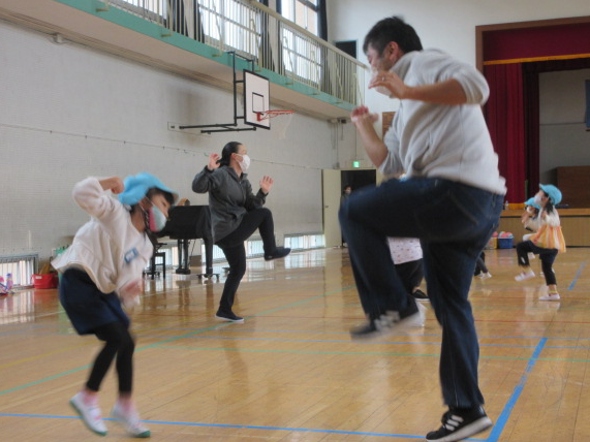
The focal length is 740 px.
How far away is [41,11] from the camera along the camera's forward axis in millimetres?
10146

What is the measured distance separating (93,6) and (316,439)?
28.8 ft

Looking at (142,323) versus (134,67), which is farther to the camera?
(134,67)

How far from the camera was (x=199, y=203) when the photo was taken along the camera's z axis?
49.0 feet

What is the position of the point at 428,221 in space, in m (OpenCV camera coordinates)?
(0.45, 0.00, 2.54)

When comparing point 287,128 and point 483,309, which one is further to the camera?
point 287,128

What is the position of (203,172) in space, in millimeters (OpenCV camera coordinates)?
(-809, -423, 6525)

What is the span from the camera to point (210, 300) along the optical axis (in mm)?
8451

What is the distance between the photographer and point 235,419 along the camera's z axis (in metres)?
3.35

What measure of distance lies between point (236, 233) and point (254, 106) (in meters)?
8.59

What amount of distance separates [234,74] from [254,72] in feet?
2.97

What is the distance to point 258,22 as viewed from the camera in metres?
16.4

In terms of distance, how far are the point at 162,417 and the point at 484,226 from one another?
1.74 metres

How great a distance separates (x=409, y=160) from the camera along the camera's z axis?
2.73 meters

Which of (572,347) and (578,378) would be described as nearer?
(578,378)

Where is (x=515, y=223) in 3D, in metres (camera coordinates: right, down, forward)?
(5.81, 0.07, 19.69)

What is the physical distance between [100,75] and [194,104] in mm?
2952

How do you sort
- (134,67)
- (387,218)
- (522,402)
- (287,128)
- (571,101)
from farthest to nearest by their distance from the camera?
(571,101) > (287,128) > (134,67) > (522,402) > (387,218)

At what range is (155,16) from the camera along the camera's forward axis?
12891 mm

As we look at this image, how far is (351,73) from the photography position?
70.5 ft

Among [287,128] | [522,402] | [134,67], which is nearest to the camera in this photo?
[522,402]

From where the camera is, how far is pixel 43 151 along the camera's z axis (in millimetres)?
10792

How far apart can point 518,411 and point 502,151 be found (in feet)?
60.3
